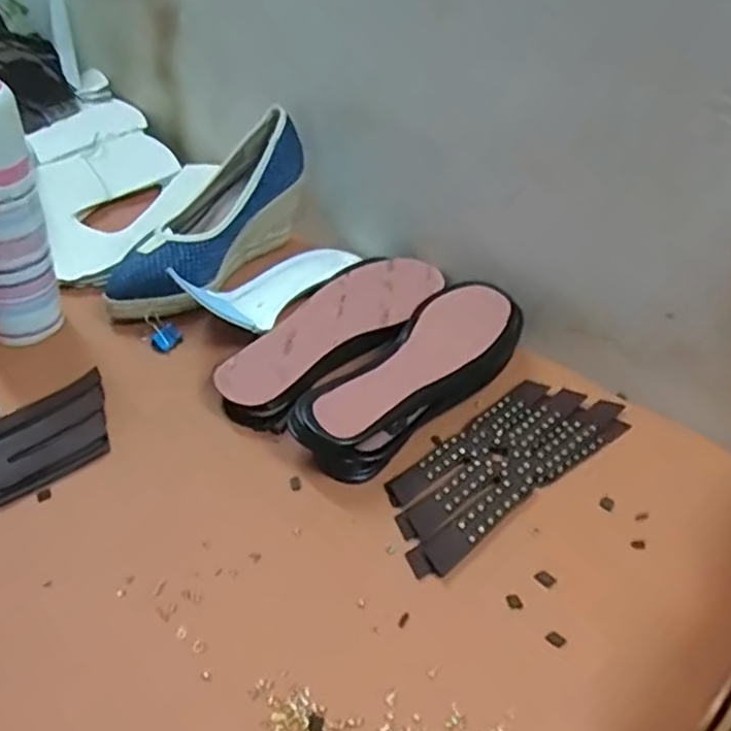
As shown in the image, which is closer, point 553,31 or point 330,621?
point 330,621

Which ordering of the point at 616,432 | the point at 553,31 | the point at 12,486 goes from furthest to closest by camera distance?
the point at 616,432, the point at 553,31, the point at 12,486

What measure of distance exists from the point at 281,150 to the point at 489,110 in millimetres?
185

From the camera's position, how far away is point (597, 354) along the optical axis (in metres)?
0.61

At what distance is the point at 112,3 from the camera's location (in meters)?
0.74

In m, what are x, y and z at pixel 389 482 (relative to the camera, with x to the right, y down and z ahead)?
(0.016, 0.082, 0.504)

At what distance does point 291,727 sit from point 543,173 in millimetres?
422

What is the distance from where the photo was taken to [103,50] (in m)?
0.81

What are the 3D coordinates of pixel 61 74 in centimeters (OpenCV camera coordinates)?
(-34.2, -32.7, 77.5)

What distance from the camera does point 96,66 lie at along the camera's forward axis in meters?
0.83

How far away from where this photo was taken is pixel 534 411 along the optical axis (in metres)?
0.56

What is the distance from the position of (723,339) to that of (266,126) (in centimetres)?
41.3

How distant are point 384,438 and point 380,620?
4.88 inches

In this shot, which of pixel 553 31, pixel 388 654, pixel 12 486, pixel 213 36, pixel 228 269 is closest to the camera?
pixel 388 654

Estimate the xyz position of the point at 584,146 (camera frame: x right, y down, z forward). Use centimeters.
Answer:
(15.7, -15.9, 53.8)

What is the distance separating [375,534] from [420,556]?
32 mm

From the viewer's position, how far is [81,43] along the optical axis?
80.4 centimetres

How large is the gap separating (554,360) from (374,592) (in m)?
0.28

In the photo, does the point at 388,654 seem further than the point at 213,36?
No

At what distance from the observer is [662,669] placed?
423mm

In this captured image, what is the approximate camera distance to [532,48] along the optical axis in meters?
0.52

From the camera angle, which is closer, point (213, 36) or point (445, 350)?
point (445, 350)

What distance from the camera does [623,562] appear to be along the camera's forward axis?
18.81 inches
